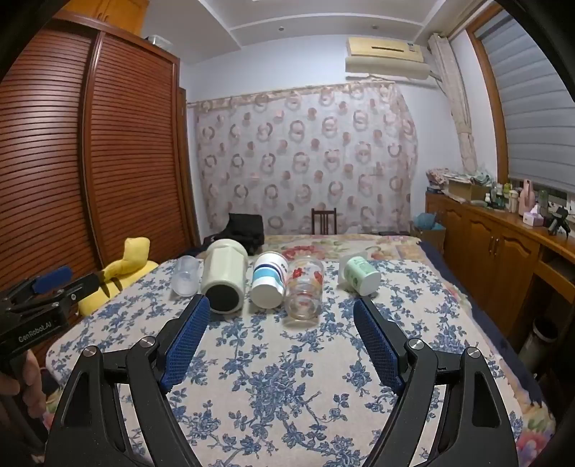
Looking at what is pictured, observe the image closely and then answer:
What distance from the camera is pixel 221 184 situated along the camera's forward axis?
7.311 ft

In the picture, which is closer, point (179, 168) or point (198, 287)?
point (198, 287)

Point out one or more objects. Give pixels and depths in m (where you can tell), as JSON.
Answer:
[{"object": "large cream tumbler", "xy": [224, 275], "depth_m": 0.322}, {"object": "flower-printed glass", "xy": [304, 287]}, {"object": "pale green mug", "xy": [359, 275], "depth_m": 0.341}, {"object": "clear plastic cup", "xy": [186, 275]}, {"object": "wooden sideboard", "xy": [496, 244]}]

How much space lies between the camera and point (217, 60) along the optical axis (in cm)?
183.5

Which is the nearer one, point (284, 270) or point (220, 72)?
point (284, 270)

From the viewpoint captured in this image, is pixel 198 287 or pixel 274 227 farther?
pixel 274 227

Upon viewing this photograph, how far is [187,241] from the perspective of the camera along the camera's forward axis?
4.599 feet

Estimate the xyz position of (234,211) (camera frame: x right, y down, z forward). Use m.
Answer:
(-0.499, -0.284, 2.292)

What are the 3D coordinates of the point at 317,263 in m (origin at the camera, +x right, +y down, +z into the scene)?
(0.060, 0.042, 0.368)

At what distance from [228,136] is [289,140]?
2.088 feet

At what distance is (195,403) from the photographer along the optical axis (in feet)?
0.56

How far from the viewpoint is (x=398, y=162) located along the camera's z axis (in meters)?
1.81

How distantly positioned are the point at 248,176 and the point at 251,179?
43 mm

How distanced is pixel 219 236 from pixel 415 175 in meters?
1.89

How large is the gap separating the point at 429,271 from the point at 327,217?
1.77 meters

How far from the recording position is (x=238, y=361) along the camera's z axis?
23.6 cm

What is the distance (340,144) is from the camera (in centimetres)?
191.2

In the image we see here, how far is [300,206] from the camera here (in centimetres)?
215.8
